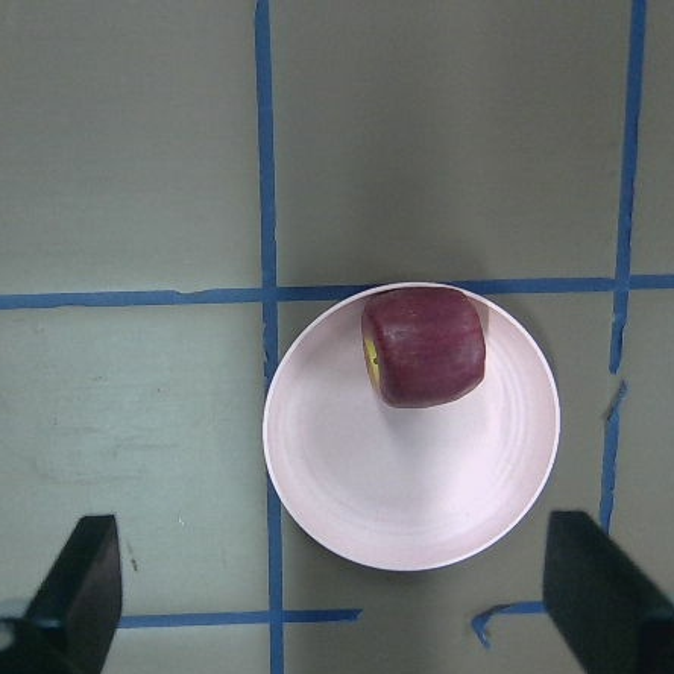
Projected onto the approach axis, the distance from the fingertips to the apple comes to 26cm.
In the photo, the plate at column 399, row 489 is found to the right of the gripper.
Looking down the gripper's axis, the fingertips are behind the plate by 33cm.
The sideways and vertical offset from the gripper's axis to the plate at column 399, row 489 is 7cm right and 12cm down.
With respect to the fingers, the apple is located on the right.
